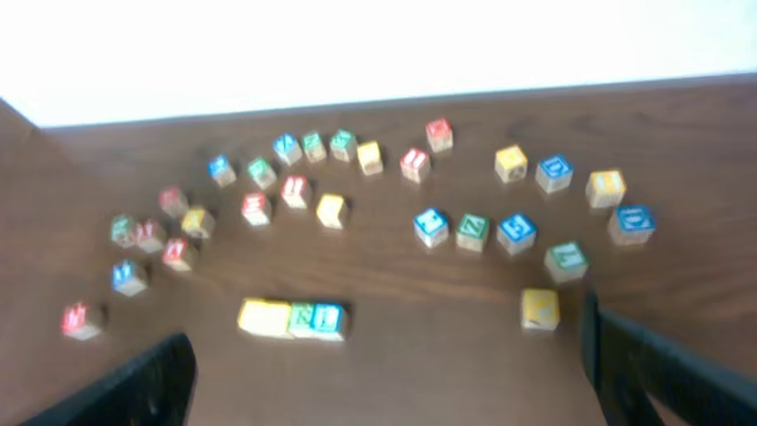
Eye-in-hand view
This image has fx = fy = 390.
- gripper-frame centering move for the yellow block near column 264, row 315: 129 millimetres left / 220 millimetres down
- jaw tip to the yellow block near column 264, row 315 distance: 378 millimetres
